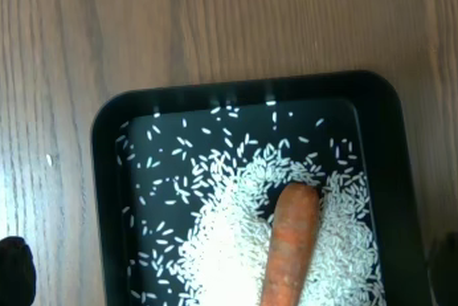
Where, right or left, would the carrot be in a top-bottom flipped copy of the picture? right
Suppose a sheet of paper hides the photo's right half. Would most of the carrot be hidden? yes
